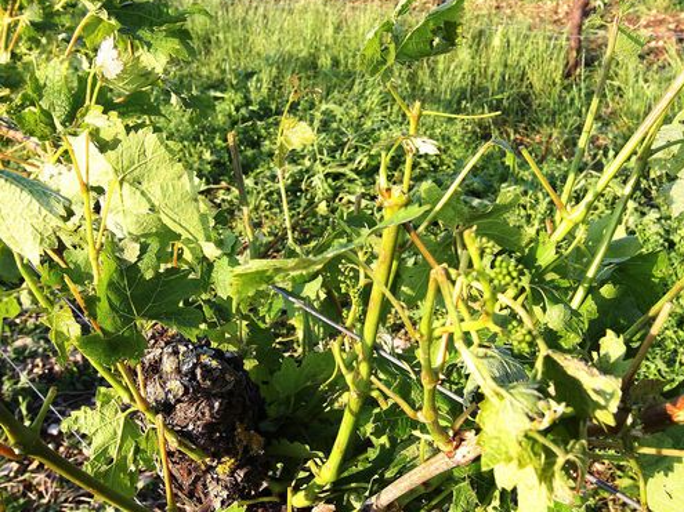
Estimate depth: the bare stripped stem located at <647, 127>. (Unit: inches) 35.3in
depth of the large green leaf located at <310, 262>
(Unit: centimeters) 83.0cm
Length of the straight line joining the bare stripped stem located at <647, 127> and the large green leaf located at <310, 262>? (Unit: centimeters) 28.1cm
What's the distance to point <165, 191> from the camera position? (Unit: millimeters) 1009mm
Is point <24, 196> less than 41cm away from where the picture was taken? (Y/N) N
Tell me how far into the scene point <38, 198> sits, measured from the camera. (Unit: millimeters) 847mm
